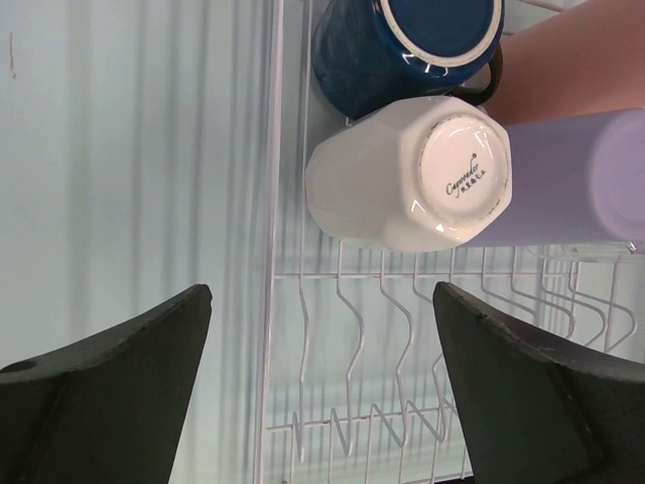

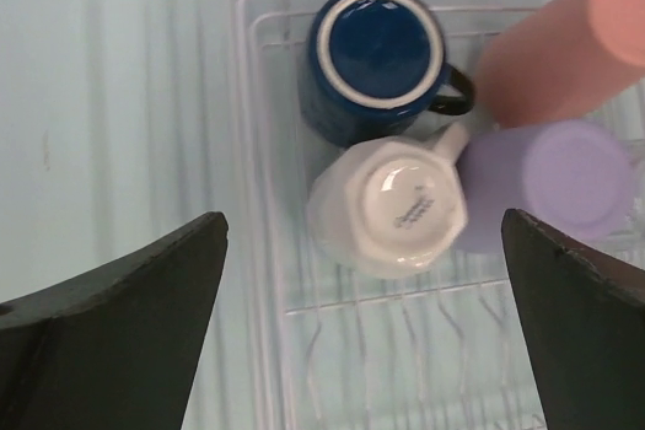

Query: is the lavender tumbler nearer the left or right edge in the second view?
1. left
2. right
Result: 2.
